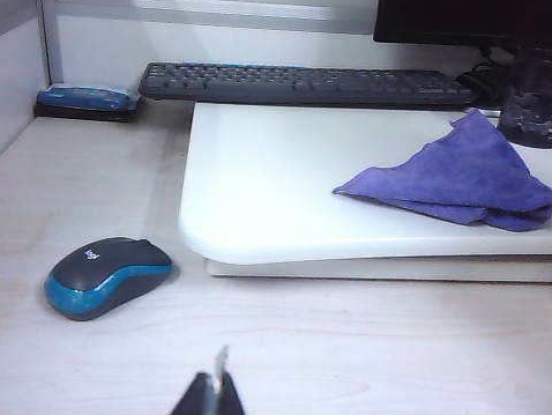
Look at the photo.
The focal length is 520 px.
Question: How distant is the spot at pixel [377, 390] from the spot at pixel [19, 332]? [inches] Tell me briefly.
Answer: Roughly 9.4 in in a straight line.

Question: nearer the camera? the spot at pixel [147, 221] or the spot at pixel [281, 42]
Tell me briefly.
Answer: The spot at pixel [147, 221] is nearer the lens.

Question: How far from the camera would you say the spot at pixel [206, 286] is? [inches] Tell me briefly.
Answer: Its depth is about 16.4 in.

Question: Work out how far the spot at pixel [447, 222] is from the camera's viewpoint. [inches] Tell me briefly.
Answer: Roughly 16.9 in from the viewpoint.

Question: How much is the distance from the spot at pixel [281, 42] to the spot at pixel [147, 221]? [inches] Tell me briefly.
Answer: roughly 15.9 in

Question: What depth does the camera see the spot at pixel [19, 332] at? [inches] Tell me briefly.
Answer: Approximately 13.9 in.

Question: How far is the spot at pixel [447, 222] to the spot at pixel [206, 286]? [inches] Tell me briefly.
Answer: About 7.9 in apart.

